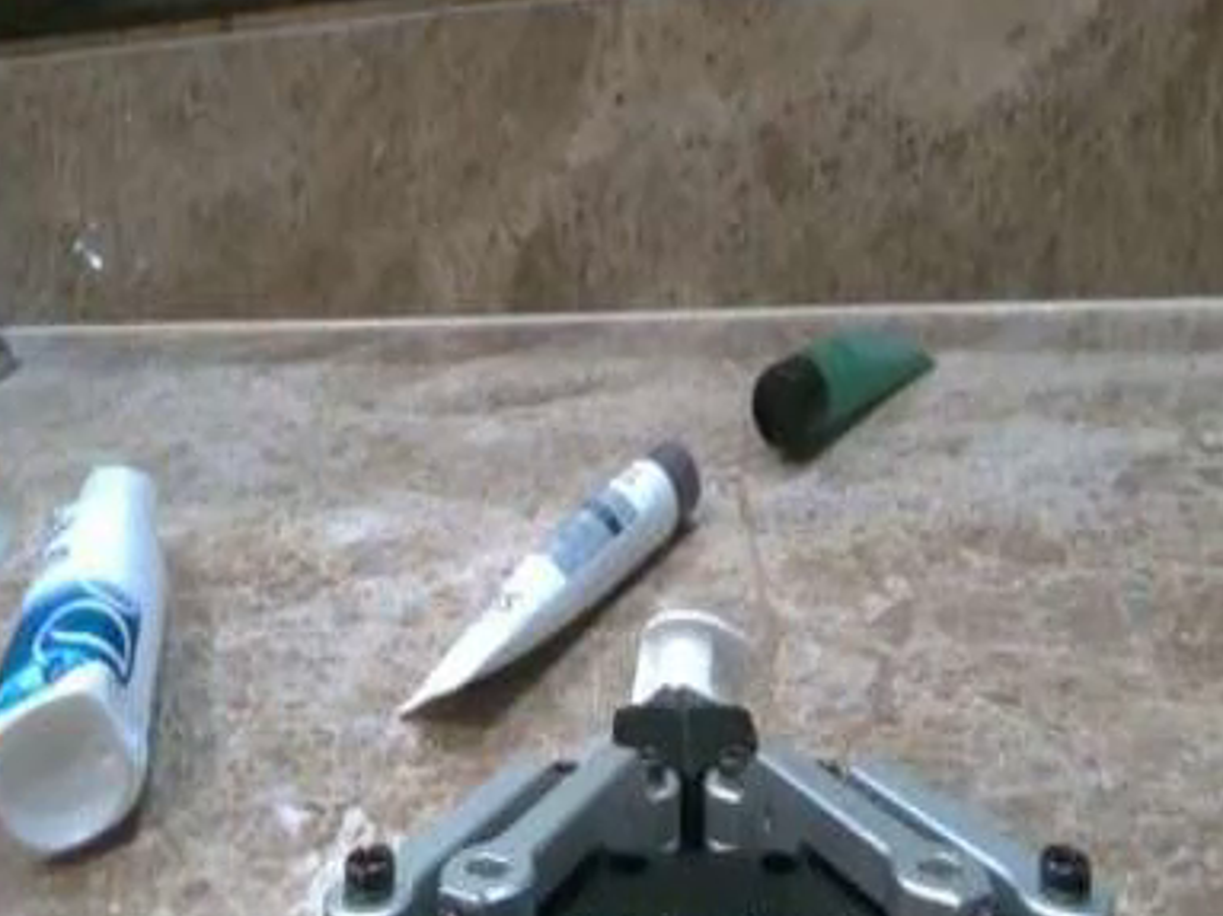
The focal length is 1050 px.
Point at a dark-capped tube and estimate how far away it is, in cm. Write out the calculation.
Position in the image: (550, 569)
Edge pixels: (443, 697), (690, 462)
Size in pixels = √((690 - 443)² + (697 - 462)²) = 341 px
Physical size ≈ 10.6 cm
Distance = focal length × physical size / size in pixels = 1050 × 10.6 / 341 = 32.6 cm
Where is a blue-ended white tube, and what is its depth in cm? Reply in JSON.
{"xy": [75, 655], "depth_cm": 25.6}
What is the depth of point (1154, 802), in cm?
23.4
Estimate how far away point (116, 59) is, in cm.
57.2
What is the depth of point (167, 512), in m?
0.408
